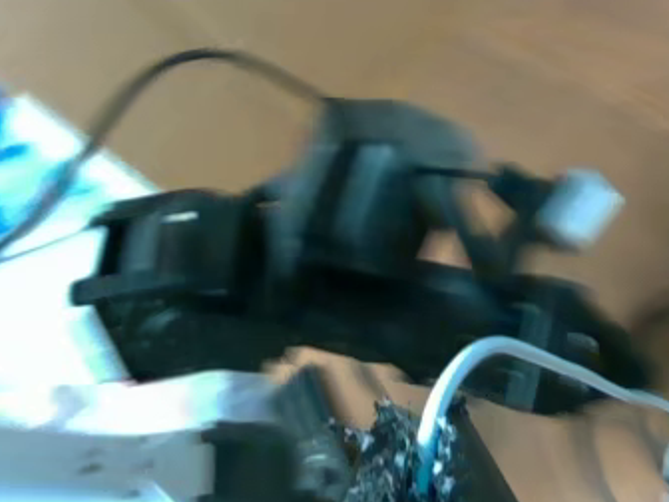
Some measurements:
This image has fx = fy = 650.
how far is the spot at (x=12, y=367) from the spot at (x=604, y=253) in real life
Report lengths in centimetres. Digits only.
40.6
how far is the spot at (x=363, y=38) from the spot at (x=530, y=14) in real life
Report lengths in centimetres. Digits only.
22.6
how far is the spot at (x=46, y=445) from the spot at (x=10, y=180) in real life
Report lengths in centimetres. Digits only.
54.1
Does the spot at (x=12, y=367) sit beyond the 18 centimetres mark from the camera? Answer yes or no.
Yes.
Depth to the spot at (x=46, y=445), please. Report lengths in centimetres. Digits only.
38.4
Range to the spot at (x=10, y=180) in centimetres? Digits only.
83.2
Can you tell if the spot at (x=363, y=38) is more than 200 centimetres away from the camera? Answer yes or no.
No.
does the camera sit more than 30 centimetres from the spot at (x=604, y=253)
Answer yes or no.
Yes.
